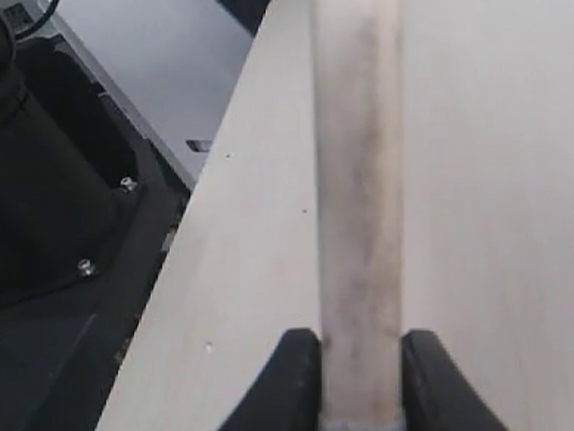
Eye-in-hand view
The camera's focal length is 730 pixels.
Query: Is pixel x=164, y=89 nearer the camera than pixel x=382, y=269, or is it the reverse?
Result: pixel x=382, y=269
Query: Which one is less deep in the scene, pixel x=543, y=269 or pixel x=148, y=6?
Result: pixel x=543, y=269
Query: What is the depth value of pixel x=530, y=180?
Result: 33.8 centimeters
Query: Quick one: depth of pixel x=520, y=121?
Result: 37.6 centimeters
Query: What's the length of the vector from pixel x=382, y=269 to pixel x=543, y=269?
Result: 22.9 centimeters
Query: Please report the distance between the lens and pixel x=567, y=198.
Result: 31.7 centimeters
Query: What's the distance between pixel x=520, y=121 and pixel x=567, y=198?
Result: 7.3 centimeters
